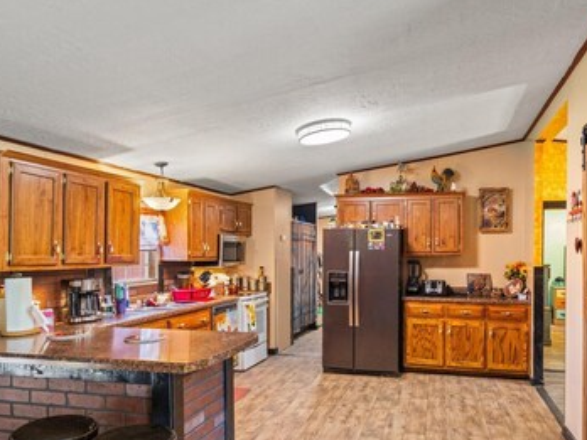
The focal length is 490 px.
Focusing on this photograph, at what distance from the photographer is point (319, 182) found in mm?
7293

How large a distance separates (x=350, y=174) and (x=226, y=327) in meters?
2.66

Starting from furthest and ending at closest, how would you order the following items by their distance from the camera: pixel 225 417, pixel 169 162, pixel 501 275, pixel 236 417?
pixel 501 275
pixel 169 162
pixel 236 417
pixel 225 417

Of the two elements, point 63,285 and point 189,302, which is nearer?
point 63,285

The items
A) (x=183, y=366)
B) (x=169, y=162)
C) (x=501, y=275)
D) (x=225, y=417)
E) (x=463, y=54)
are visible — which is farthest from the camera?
(x=501, y=275)

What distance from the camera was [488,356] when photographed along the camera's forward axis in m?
5.33

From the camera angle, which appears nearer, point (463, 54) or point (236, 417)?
point (463, 54)

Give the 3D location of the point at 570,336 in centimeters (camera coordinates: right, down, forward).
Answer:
(210, 88, 352)

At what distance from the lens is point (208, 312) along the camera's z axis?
16.8ft

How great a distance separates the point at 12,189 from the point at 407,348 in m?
4.34

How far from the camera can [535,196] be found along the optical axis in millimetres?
5404

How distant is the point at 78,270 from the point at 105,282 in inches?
13.2

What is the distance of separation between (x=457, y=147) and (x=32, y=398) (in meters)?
5.14

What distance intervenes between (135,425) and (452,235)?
4.73 m

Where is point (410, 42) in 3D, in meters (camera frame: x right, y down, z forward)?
(0.67, -0.99, 2.82)

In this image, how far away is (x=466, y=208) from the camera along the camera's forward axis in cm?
609

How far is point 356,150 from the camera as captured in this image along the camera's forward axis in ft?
18.0

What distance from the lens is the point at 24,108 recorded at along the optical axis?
3.11 metres

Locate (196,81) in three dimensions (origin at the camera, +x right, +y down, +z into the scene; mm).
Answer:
(-568, -805, 2972)

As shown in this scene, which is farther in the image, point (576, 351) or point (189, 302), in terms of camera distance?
point (189, 302)

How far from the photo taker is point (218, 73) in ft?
9.46

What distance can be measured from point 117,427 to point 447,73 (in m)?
2.93

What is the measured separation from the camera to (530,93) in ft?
13.3
